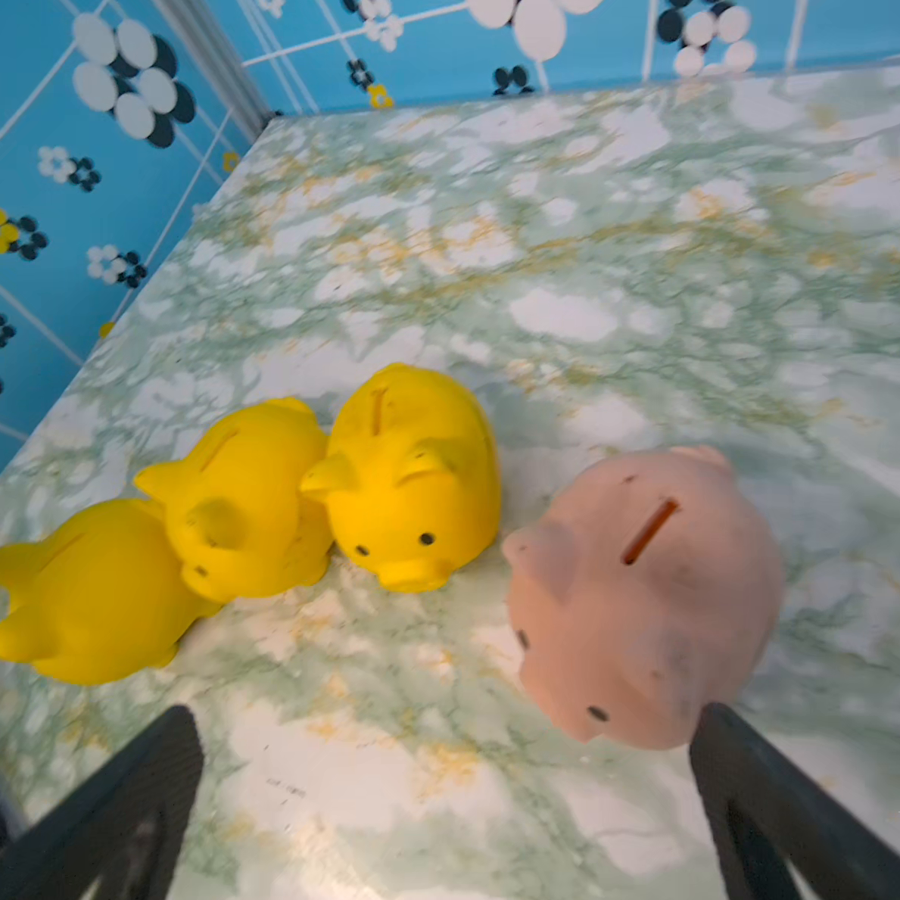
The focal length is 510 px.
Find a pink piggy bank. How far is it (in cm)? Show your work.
Location: (643, 600)
Opposite edges: (531, 696), (752, 505)
Apparent size = √((752 - 531)² + (696 - 505)²) = 292 px
True size ≈ 10.8 cm
Depth = focal length × true size / apparent size = 510 × 10.8 / 292 = 18.9 cm
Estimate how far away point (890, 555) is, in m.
0.239
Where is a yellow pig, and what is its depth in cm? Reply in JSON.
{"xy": [406, 478], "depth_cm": 24.1}
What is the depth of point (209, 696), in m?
0.331
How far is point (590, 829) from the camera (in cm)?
23.1
